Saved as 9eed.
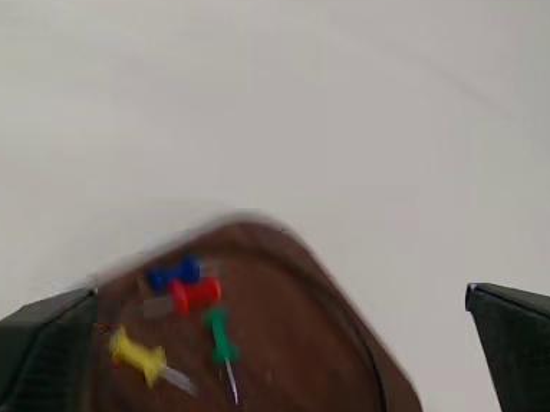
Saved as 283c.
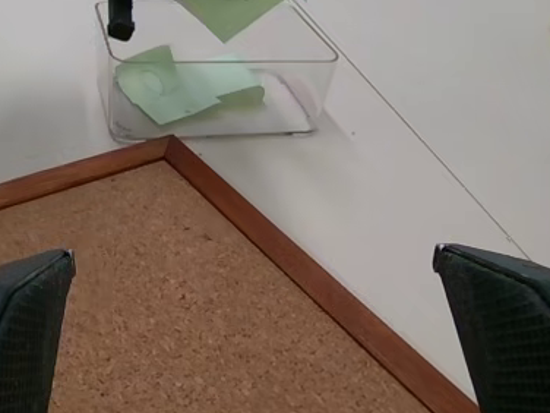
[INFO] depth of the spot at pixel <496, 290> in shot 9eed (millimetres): 98
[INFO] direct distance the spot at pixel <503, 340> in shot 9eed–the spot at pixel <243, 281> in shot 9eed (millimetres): 96
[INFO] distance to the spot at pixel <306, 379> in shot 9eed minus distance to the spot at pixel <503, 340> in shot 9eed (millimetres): 75
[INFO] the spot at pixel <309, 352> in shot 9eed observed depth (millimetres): 173
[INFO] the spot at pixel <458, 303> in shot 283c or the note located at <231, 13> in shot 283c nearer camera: spot at pixel <458, 303> in shot 283c
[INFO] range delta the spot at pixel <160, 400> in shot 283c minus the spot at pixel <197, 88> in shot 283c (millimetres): -218
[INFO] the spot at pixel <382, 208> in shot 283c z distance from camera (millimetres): 364
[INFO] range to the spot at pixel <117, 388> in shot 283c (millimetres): 209
